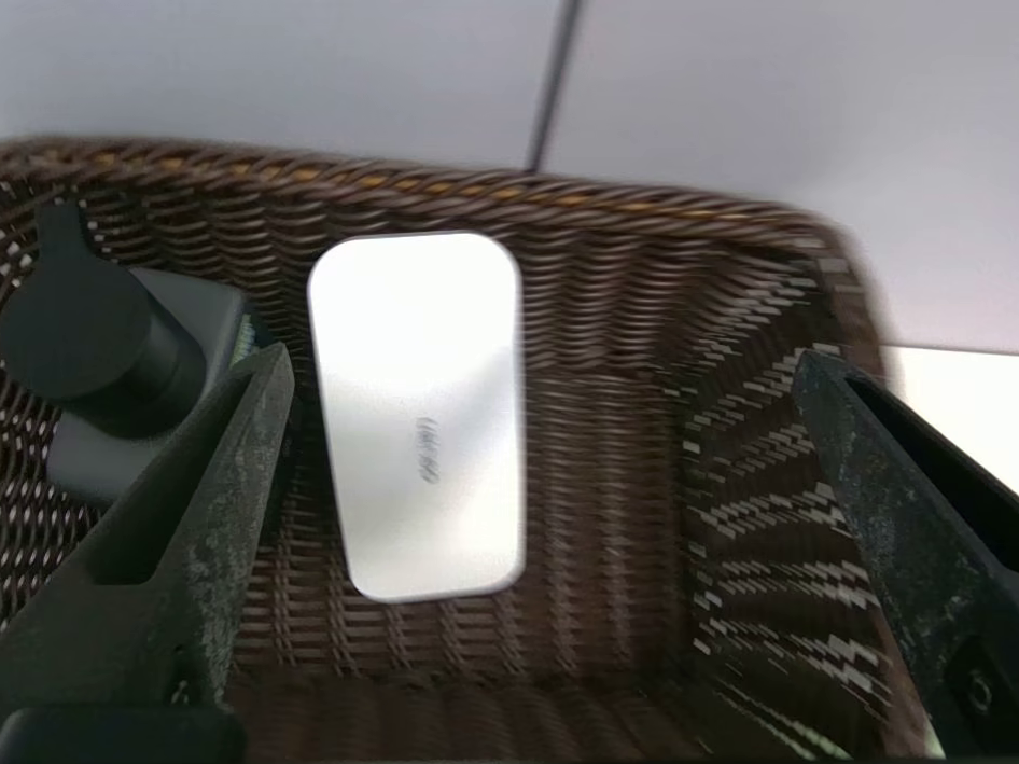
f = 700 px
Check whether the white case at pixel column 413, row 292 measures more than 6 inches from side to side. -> No.
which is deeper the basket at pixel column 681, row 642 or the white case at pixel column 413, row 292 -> The basket.
